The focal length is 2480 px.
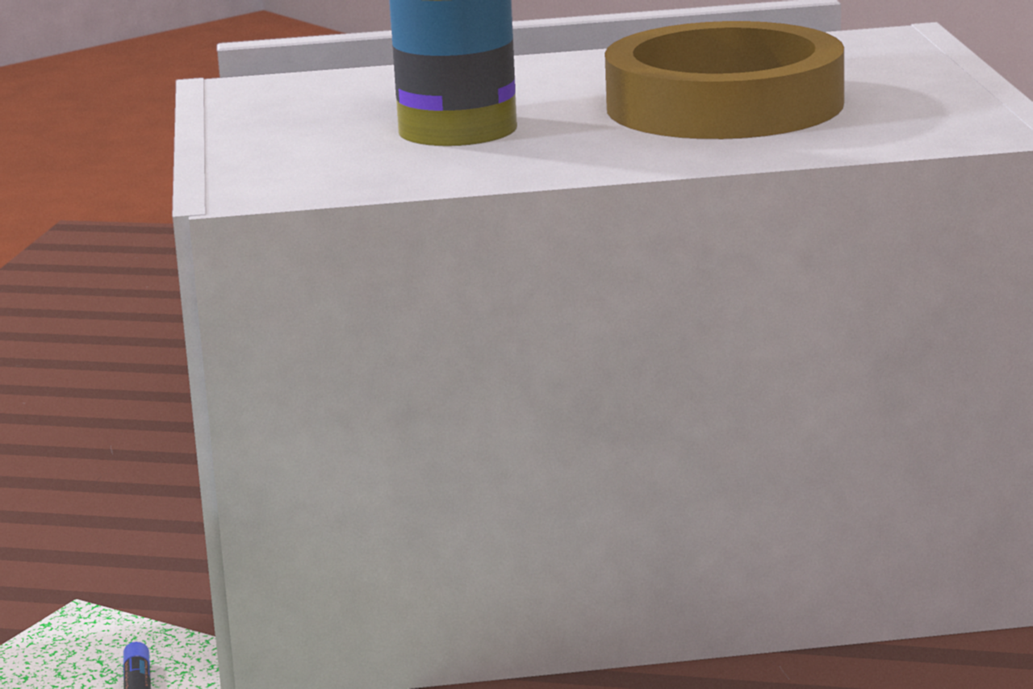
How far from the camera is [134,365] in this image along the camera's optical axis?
136.7cm

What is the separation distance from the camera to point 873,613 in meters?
1.024

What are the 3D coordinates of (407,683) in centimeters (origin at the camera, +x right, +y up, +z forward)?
(-4.5, -13.8, 101.0)

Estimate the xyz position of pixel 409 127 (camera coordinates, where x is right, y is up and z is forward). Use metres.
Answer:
(-0.044, 0.088, 1.010)

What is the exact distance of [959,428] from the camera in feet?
3.277

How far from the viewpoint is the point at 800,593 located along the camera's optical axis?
1.017 m

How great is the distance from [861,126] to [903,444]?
130 millimetres

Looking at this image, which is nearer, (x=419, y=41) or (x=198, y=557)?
(x=419, y=41)

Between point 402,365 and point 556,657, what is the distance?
145 mm

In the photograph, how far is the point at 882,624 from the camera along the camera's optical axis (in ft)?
3.368

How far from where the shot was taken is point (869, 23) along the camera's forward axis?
3650 millimetres

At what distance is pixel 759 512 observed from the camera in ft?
3.286

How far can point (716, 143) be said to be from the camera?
0.990m

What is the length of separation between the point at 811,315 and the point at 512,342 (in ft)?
0.389

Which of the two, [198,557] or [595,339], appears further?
[198,557]

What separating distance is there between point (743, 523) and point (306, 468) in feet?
0.586

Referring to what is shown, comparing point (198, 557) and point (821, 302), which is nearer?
point (821, 302)

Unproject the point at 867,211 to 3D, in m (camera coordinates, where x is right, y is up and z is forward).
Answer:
(0.136, 0.052, 0.961)

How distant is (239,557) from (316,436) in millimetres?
60

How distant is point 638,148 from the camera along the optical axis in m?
0.987

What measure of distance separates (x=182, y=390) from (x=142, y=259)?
22.8 cm
